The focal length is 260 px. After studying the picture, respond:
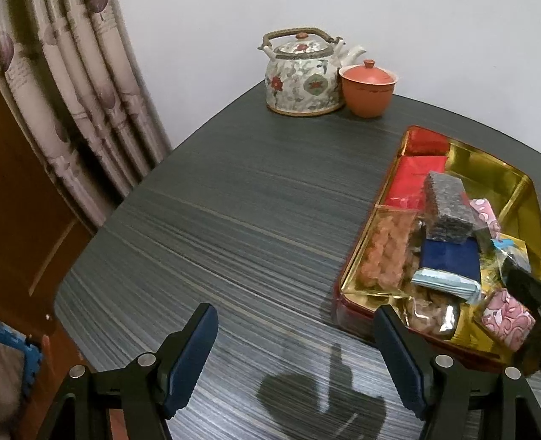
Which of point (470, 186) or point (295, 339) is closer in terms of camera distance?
point (295, 339)

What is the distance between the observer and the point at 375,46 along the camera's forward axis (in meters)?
0.373

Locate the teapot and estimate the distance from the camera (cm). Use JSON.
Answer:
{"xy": [302, 74], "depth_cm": 33.4}

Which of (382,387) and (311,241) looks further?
(311,241)

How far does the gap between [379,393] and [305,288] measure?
0.104 meters

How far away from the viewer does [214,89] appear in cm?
63.8

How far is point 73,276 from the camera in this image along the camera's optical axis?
0.249 meters

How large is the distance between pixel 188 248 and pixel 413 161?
0.263 meters

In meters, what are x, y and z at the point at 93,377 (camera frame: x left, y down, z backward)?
(0.065, 0.053, -0.064)

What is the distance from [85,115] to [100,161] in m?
0.167

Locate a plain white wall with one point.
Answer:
[378,2]

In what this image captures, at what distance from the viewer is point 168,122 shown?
0.843 m

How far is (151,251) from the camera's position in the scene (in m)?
0.255

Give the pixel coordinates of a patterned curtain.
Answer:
(69, 78)

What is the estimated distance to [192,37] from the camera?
0.531 metres

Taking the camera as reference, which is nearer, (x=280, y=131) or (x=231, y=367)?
(x=231, y=367)

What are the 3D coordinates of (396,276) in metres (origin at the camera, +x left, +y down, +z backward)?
(-0.091, 0.040, -0.170)

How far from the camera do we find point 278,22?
42.1 cm

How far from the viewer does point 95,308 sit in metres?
0.218

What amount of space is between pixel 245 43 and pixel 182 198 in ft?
1.387
